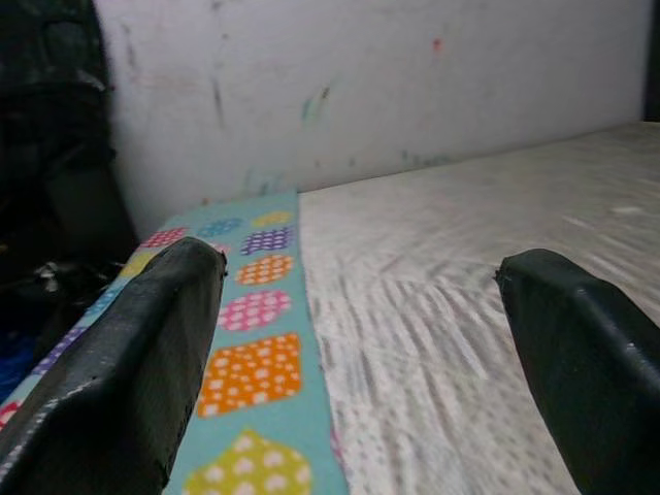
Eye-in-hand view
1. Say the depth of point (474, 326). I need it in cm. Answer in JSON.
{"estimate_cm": 56.7}
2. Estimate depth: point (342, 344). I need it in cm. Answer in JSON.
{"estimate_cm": 58.8}
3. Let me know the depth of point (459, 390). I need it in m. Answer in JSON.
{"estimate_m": 0.469}
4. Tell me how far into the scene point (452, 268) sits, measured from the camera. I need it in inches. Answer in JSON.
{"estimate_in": 28.6}
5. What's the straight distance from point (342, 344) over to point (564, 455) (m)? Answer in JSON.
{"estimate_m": 0.520}
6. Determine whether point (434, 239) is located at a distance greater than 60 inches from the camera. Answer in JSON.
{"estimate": false}
